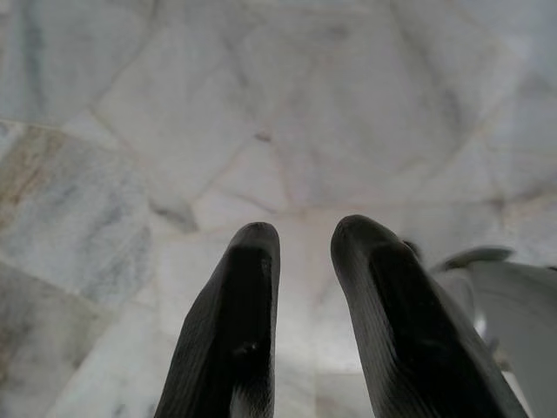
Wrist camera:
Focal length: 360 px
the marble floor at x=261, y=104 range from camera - 28.7 in
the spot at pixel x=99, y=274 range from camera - 30.4 in
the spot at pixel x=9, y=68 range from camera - 33.9 in
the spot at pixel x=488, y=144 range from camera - 26.1 in
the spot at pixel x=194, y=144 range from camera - 29.6 in
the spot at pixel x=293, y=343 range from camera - 27.6 in
